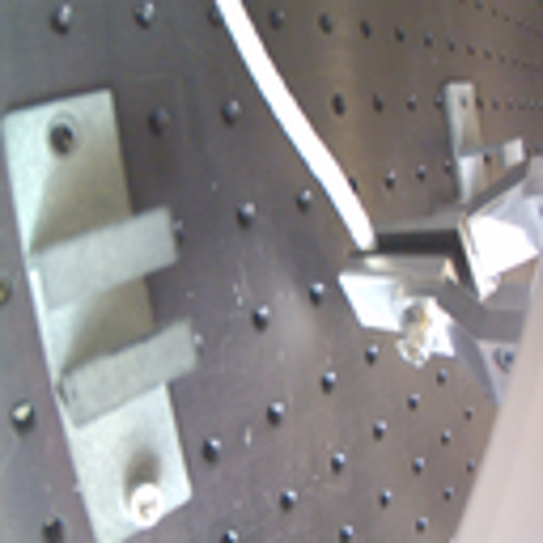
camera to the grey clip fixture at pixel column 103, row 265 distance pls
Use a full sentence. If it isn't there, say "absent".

The distance between the lens and the grey clip fixture at pixel column 103, row 265 is 9 cm.

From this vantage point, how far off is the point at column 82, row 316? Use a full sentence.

Looking through the camera, the point at column 82, row 316 is about 11 cm away.

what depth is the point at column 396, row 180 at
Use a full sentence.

In camera coordinates, the point at column 396, row 180 has a depth of 19 cm.

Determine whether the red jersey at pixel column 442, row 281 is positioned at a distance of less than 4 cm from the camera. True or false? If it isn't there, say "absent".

absent

